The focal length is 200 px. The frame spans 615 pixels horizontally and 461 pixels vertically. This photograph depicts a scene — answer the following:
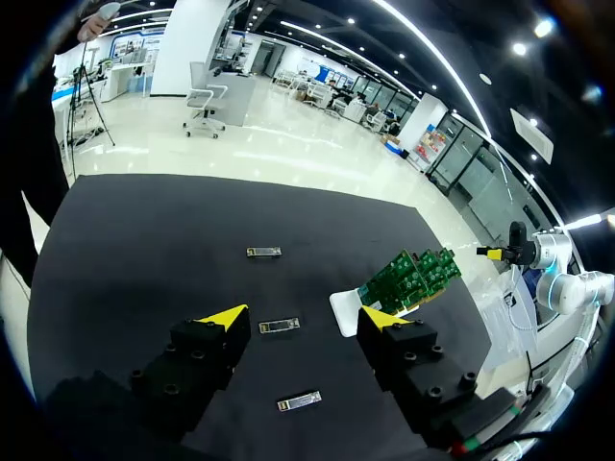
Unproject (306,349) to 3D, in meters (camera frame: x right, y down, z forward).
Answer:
(-0.005, 0.164, 0.254)

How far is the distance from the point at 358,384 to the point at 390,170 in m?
4.399

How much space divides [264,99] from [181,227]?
4.959 meters

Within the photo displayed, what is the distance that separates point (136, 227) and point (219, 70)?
2.736 meters

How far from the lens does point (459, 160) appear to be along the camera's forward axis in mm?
4470

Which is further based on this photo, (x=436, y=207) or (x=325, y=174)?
(x=436, y=207)

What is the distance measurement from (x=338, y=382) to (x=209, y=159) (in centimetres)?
207.8

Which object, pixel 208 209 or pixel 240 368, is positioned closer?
pixel 240 368

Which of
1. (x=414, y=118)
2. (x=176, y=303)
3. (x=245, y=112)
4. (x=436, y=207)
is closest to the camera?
(x=176, y=303)

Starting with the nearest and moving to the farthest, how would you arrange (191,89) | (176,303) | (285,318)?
1. (176,303)
2. (285,318)
3. (191,89)

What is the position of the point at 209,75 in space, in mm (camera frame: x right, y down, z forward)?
(-1254, -1978, 1709)

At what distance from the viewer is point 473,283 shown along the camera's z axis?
2.296 m

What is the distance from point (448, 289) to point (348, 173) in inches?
102.19

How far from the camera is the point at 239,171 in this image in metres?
1.824

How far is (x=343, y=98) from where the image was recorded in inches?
200.30

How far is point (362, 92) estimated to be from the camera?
17.276ft

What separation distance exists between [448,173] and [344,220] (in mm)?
6168

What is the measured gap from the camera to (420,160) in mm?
5287

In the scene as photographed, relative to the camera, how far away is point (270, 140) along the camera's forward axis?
259.6 cm

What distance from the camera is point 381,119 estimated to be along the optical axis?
18.324 feet

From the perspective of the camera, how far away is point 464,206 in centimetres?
433.2

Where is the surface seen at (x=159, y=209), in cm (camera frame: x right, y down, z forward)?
(-26.8, -4.2, 28.6)

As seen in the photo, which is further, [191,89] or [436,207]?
[436,207]
